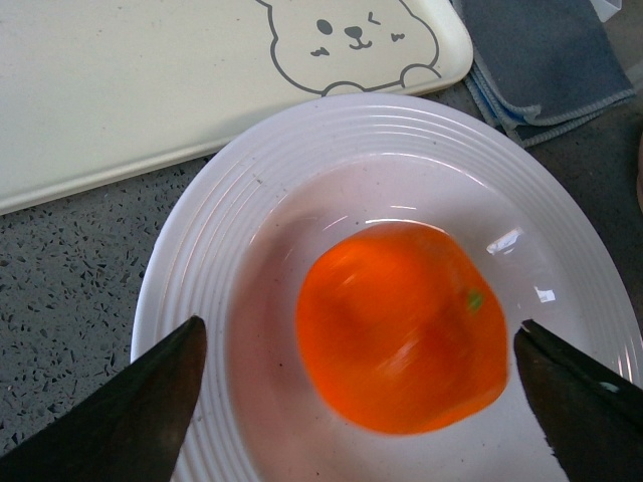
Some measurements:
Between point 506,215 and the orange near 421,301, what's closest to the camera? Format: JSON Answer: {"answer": "orange near 421,301"}
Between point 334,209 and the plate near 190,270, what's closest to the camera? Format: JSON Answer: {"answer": "plate near 190,270"}
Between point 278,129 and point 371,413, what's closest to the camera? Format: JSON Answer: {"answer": "point 371,413"}
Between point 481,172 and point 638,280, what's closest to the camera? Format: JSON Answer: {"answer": "point 481,172"}
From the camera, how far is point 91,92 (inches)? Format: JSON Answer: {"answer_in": 7.1}
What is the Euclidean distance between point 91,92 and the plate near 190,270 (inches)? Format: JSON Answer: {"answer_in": 4.2}
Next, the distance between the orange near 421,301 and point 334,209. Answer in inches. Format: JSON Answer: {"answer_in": 2.8}
